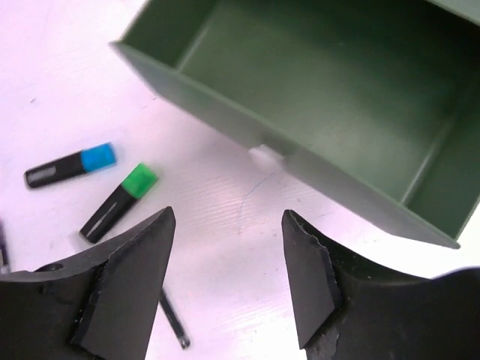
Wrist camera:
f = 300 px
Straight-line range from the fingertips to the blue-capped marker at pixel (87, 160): 25.0 cm.
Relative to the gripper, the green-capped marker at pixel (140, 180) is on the left.
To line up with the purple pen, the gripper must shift left.
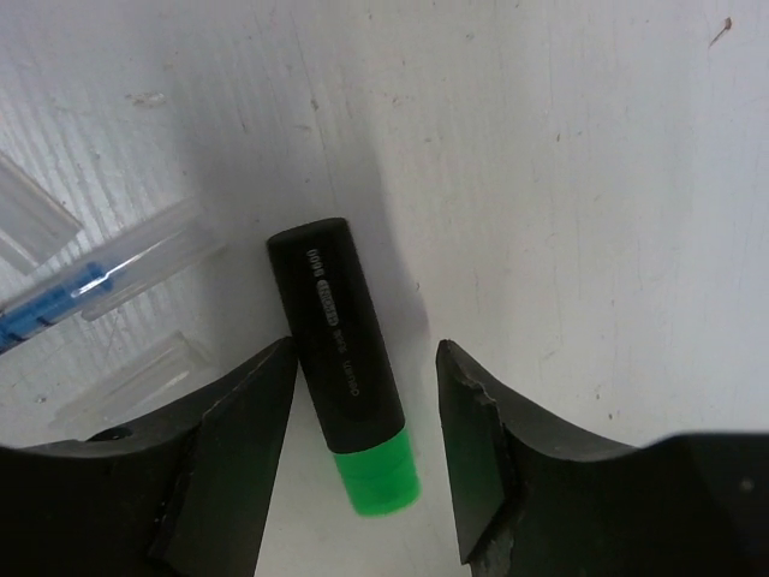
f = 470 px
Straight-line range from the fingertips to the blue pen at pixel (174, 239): 6.4 cm.
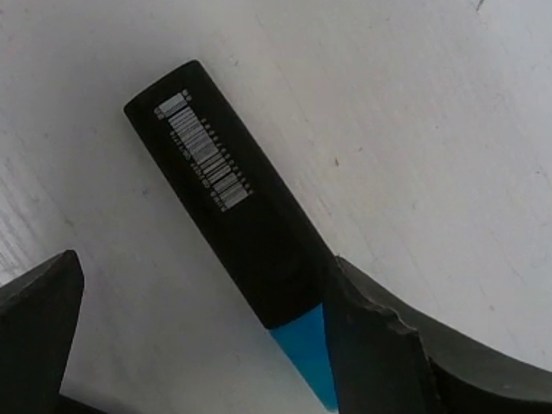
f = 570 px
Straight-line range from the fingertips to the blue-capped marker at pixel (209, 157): 2.9 cm.
